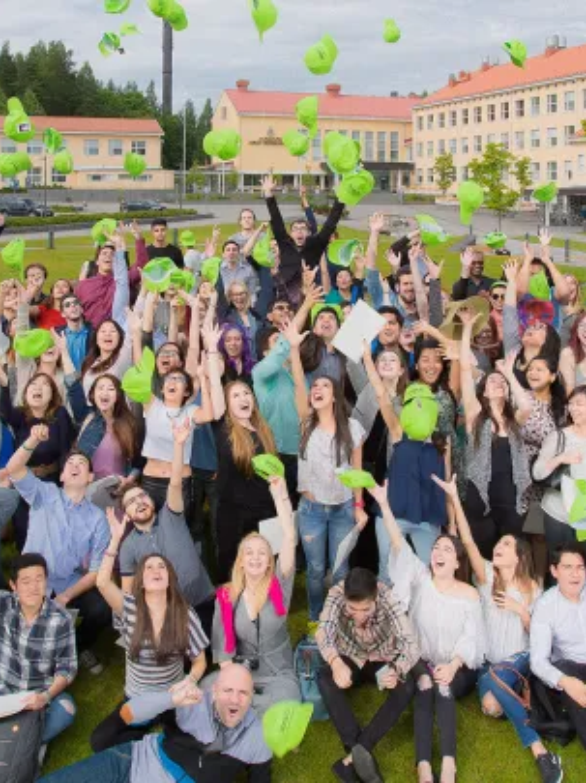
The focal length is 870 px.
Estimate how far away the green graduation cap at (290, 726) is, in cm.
430.9
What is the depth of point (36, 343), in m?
6.867
